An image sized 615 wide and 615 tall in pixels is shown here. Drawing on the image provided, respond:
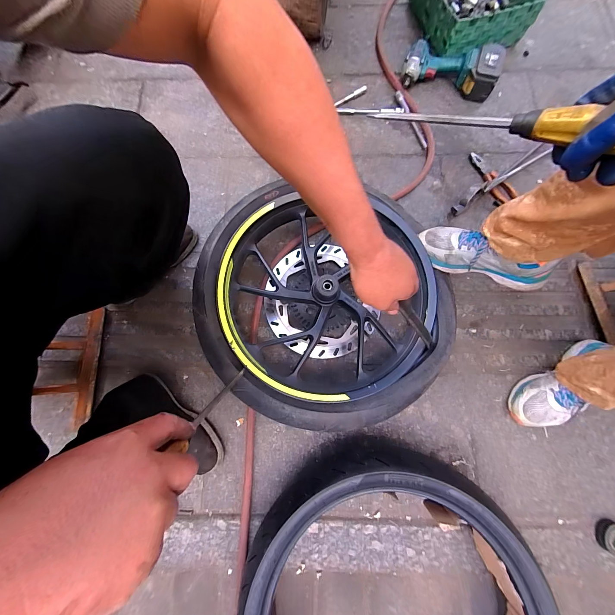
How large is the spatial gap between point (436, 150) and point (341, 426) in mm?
794

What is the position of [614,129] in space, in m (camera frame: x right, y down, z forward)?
(0.233, -0.135, 0.197)

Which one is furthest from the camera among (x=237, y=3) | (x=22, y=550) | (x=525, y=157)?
(x=525, y=157)

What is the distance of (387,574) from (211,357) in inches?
22.93

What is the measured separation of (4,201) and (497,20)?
1242mm

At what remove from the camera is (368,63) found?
2.797 feet

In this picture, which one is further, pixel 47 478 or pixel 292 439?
pixel 292 439

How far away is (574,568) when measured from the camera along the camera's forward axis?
540 millimetres

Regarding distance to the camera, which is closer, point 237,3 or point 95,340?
point 237,3

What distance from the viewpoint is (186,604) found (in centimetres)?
54.3

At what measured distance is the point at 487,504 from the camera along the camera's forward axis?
466 millimetres

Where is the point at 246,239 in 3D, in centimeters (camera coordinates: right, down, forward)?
(-13.5, -15.2, 57.7)

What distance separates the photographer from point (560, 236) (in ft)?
1.347

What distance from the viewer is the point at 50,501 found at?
0.143 metres

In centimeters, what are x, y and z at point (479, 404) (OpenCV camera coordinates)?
(40.1, 22.6, 60.6)

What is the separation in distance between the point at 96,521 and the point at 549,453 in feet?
2.707

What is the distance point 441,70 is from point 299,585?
138.6cm

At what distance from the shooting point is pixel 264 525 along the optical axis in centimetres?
48.3

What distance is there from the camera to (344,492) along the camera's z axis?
469mm

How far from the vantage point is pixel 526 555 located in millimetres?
440

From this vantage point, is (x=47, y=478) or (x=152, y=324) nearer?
(x=47, y=478)

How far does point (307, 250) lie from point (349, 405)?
34.4 cm

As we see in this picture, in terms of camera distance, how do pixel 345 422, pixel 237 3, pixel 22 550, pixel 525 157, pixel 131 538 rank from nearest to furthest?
pixel 22 550 < pixel 131 538 < pixel 237 3 < pixel 345 422 < pixel 525 157
